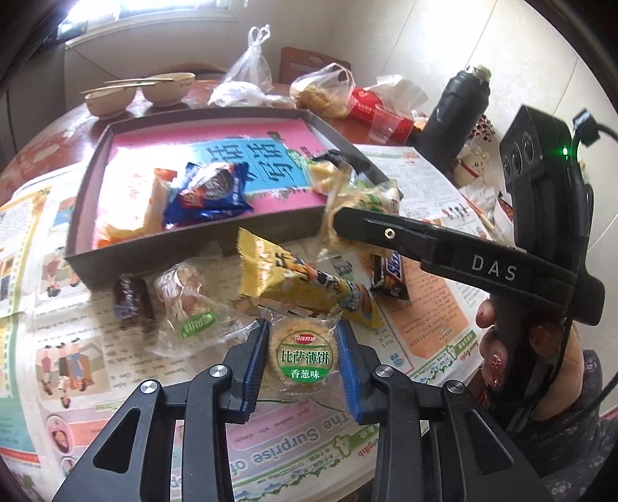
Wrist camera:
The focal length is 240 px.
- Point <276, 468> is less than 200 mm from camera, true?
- yes
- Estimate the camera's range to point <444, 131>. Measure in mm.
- 386 mm
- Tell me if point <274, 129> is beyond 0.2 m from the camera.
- yes
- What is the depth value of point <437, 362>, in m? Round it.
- 0.17 m
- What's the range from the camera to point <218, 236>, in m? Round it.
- 0.15 m
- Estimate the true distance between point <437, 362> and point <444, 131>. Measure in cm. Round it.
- 47 cm
